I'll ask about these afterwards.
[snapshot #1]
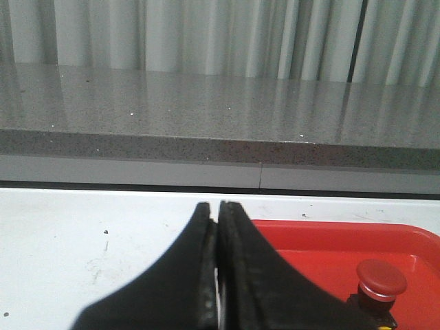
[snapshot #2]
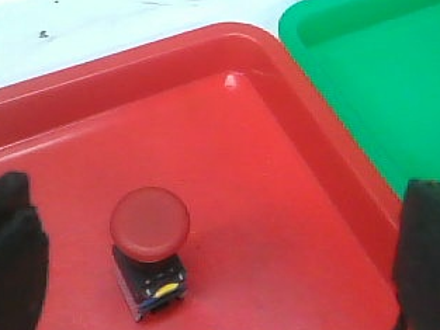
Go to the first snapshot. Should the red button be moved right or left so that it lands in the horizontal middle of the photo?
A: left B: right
A

